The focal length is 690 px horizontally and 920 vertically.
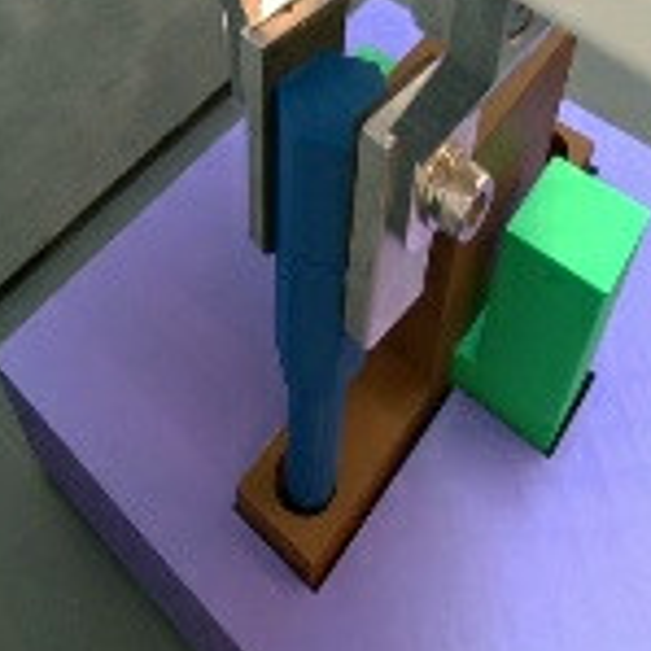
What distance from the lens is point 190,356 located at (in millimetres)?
238

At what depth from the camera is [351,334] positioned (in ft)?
0.470

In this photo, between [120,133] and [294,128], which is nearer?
[294,128]

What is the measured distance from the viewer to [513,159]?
19.6 centimetres

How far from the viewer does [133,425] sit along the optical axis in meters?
0.223

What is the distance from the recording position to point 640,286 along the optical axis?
0.258m

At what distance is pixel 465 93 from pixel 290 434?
92 millimetres

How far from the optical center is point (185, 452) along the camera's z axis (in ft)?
0.715

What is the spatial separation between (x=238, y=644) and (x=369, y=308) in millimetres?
93

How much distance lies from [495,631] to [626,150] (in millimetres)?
177

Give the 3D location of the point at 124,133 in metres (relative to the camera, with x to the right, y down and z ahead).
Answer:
(-0.105, -0.075, 0.359)

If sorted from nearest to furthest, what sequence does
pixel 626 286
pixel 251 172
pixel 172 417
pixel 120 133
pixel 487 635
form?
pixel 251 172
pixel 487 635
pixel 172 417
pixel 626 286
pixel 120 133

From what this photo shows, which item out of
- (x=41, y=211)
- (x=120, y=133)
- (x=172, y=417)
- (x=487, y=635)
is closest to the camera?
(x=487, y=635)

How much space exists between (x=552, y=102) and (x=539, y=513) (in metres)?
0.092

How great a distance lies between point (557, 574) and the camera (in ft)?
0.655

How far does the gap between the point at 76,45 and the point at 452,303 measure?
0.239 m

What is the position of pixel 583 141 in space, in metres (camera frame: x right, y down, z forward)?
(0.102, -0.054, 0.282)

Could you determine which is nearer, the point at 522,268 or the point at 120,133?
the point at 522,268

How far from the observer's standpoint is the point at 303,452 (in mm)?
180

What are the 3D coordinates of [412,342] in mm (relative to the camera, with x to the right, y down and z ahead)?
(27, 4, 216)

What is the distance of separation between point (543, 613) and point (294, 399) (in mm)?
88

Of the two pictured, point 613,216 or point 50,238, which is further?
point 50,238

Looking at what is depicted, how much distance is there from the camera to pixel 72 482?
244mm
